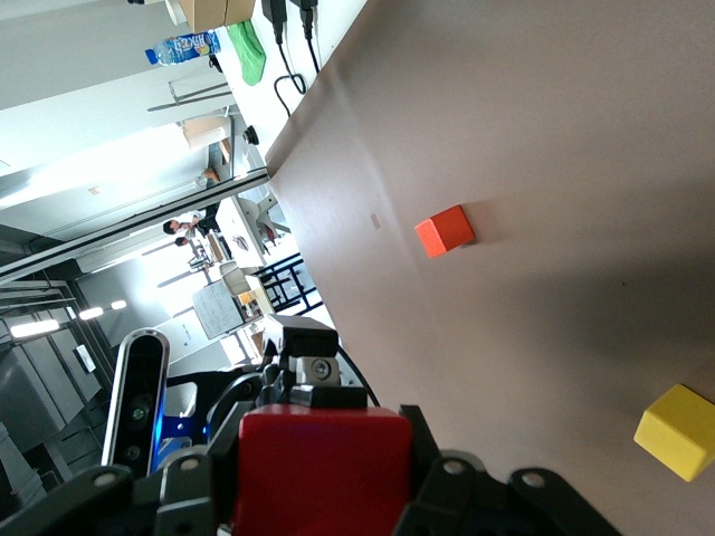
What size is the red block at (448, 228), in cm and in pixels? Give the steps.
Real size ~ 6.5 cm
Edges: (422, 242), (467, 220)
Apparent size = sqrt((467 - 422)**2 + (242 - 220)**2) = 50 px
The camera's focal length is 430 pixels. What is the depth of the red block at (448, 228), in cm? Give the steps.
Distance from the camera = focal length * real size / apparent size = 430 * 6.5 / 50 = 55.9 cm
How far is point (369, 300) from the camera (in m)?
1.049
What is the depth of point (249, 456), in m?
0.123
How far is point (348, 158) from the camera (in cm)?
80.9
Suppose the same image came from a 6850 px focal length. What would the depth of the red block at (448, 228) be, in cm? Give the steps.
Distance from the camera = focal length * real size / apparent size = 6850 * 6.5 / 50 = 890.5 cm
